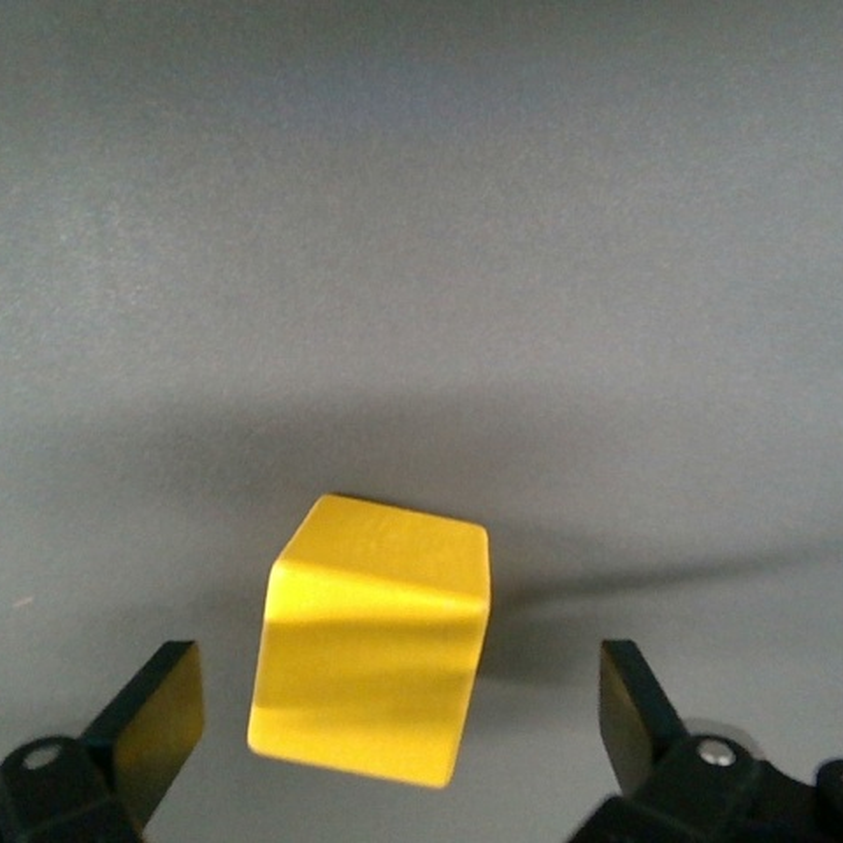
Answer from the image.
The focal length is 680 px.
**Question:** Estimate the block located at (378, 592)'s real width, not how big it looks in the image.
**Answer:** 4.7 centimeters

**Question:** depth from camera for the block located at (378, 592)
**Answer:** 14.4 centimeters

